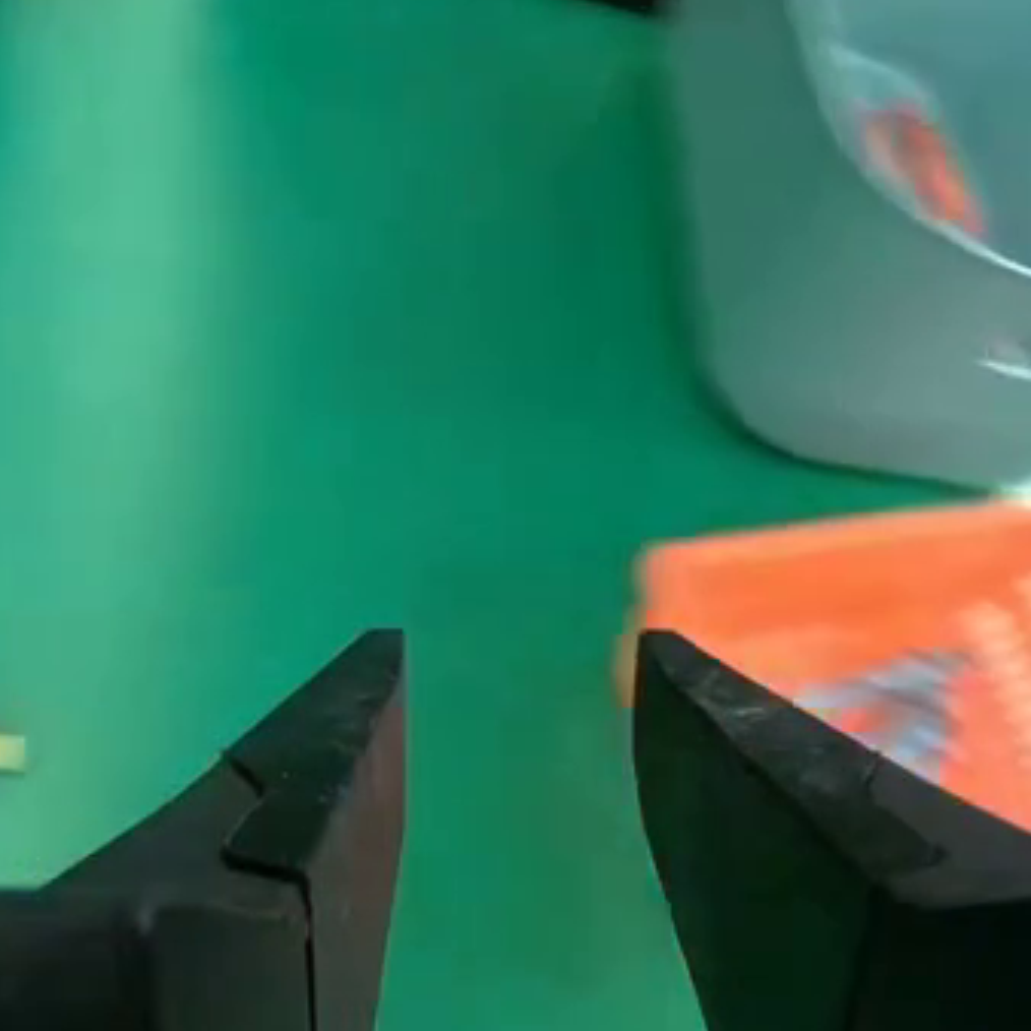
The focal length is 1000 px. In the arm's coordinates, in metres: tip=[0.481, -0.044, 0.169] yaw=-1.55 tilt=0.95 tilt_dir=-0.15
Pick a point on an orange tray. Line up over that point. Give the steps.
Orange tray: at (950, 629)
Spot straight below the gripper: (338, 942)
Error right in the image ~ 0.196 m
Error up in the image ~ 0.103 m
Image right, in the arm's axes = (cos(yaw), sin(yaw)) = (cos(-1.55), sin(-1.55)) = (0.021, -1.000)
Image up, in the arm's axes = (-sin(yaw), cos(yaw)) = (1.000, 0.021)
Move = error right * image right + error up * image up = 0.196 * (0.021, -1.000) + 0.103 * (1.000, 0.021) = (0.107, -0.194) m
Goal = tip + move = (0.481, -0.044) + (0.107, -0.194) = (0.588, -0.238) m
Length of the move = sqrt(0.107**2 + (-0.194)**2) = 0.222 m
Lined up before moving (within 0.02 m)? 0.222 >= 0.02, so no
